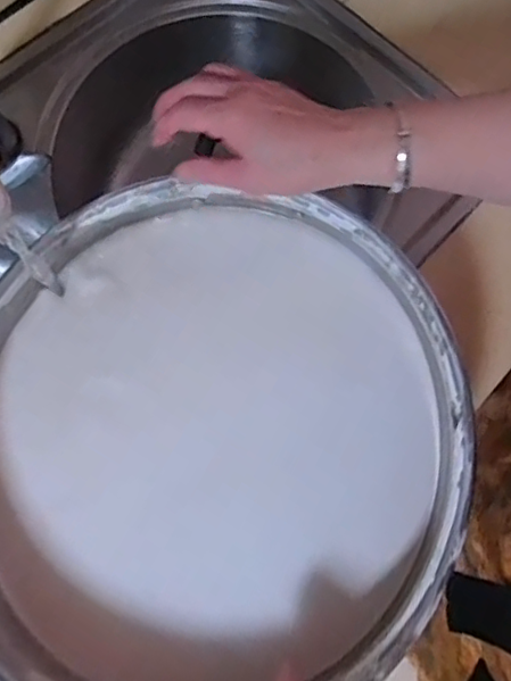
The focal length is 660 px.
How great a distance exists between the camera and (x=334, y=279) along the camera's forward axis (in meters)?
0.505

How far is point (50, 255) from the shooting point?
1.554 ft

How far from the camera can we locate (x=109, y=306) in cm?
50.2

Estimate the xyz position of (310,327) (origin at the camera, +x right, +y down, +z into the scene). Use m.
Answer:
(0.043, -0.014, 0.515)

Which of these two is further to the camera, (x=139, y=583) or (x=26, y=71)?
(x=26, y=71)

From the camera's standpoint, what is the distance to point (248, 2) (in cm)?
62.4

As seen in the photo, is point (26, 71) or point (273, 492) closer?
point (273, 492)

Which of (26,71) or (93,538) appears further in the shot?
(26,71)

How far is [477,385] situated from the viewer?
56.6cm

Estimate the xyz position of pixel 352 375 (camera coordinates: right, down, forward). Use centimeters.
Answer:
(7.4, 2.1, 51.6)

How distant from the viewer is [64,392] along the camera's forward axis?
1.610 feet

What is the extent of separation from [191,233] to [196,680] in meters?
0.280

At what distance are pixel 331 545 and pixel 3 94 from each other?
488 millimetres

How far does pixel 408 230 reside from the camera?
1.785 feet

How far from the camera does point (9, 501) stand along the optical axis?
47.7 cm

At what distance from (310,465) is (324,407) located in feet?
0.135

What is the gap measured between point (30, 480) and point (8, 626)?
3.07 inches

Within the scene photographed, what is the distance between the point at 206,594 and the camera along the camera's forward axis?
1.581ft

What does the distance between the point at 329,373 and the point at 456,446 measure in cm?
11.4

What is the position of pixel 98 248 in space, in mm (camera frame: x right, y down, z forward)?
(-118, -73, 504)

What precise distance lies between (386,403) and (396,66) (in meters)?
0.323
